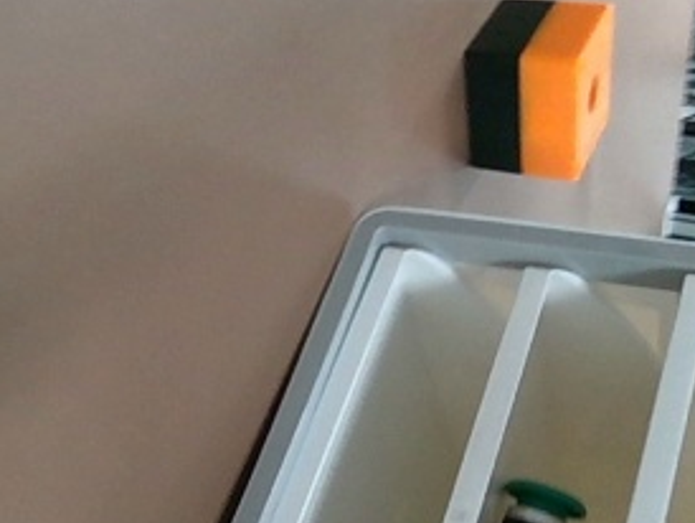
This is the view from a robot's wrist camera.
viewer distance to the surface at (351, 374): 41.7 centimetres
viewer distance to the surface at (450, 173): 56.8 centimetres
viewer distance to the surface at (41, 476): 28.5 centimetres
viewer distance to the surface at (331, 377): 41.8 centimetres
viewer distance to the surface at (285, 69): 37.9 centimetres
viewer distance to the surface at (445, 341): 47.8 centimetres
